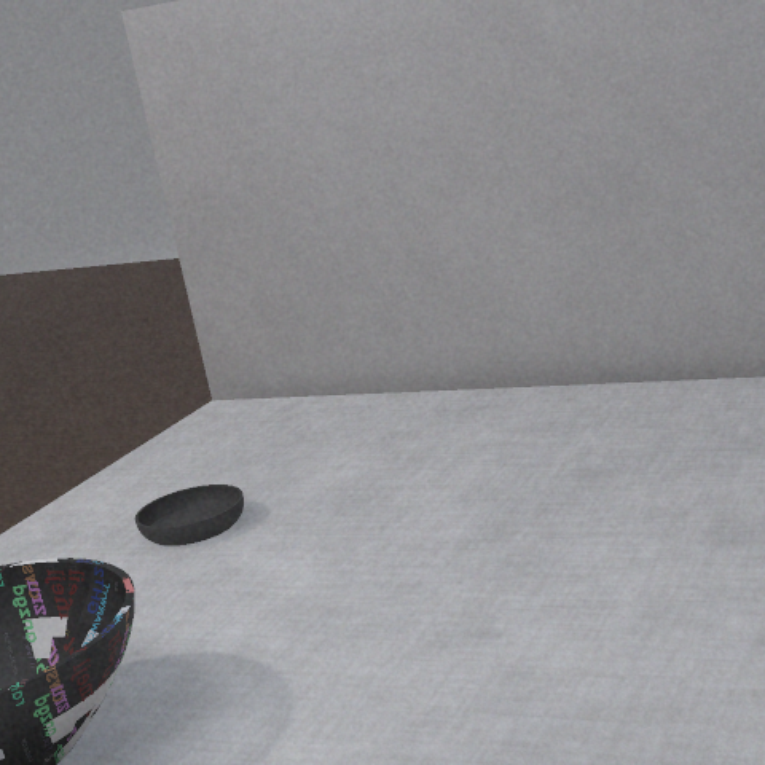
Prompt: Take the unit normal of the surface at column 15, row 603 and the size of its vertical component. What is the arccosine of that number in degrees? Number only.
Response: 64

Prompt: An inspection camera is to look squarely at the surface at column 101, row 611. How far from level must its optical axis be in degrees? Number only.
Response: 28

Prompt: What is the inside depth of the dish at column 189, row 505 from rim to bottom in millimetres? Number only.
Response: 11

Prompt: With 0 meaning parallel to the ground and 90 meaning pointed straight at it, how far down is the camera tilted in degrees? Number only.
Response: 16

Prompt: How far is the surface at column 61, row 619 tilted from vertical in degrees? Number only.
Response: 32

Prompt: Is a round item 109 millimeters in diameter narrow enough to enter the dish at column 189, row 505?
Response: No.

